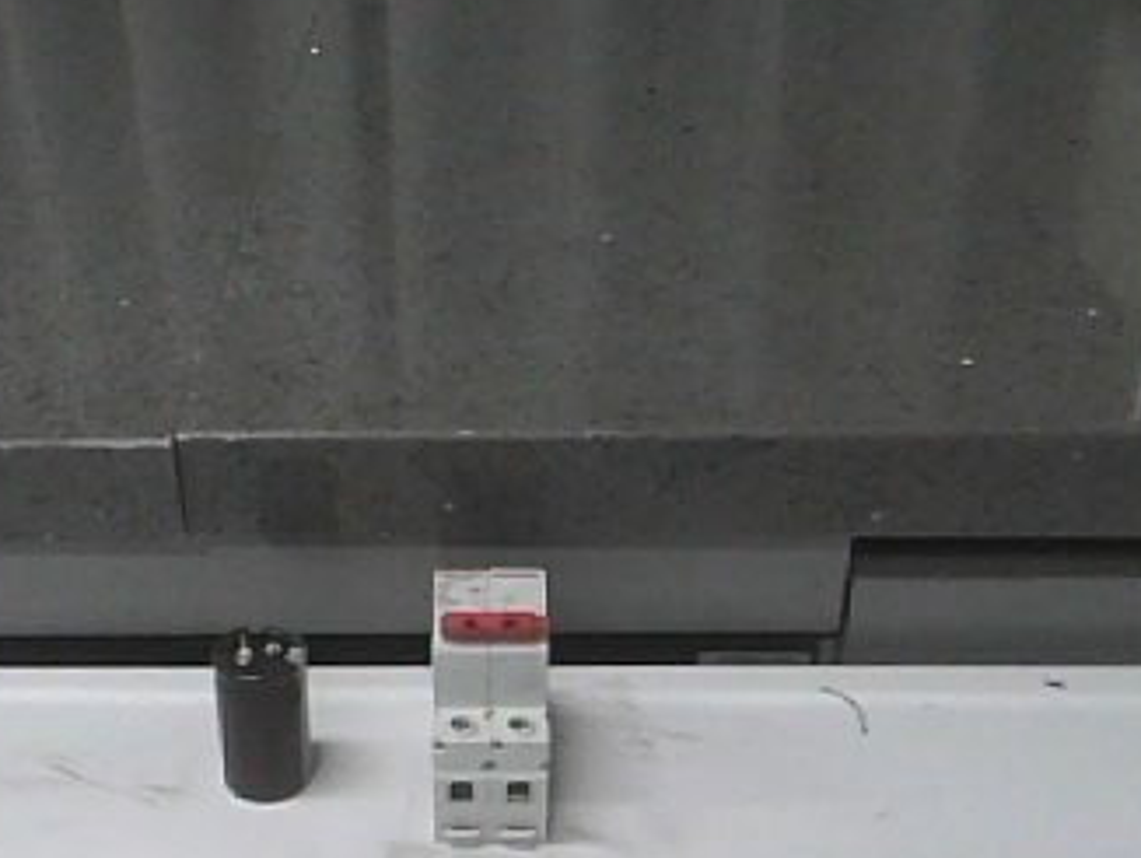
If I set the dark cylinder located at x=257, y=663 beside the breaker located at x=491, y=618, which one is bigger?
The breaker.

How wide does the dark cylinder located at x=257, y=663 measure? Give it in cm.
Roughly 2.8 cm.

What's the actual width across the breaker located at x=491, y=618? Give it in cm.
Roughly 3.4 cm.

